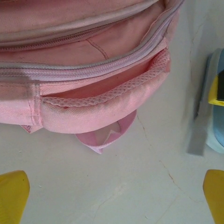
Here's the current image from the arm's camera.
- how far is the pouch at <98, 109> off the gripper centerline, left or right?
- 1.2 centimetres to the left
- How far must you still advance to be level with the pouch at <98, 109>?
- 5.0 centimetres
